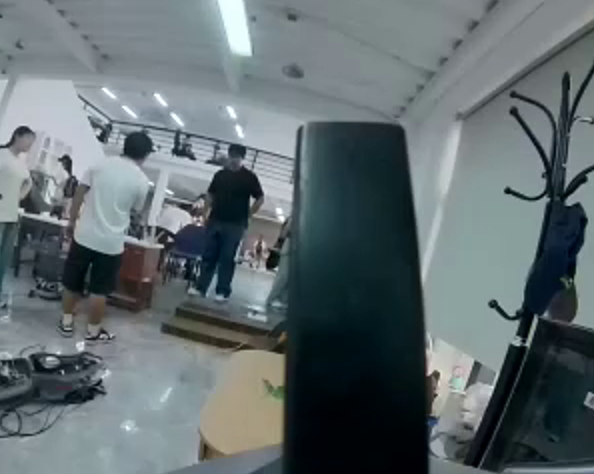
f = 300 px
Please tell me the depth of pixel (259, 381) as seen from the camera. Use m. Leave out the unit.
1.27
Are the camera and pixel (537, 45) separated by more than 1 metre?
Yep.
Pixel (445, 421) vs pixel (523, 173): is the first one nearer the camera?
Yep.
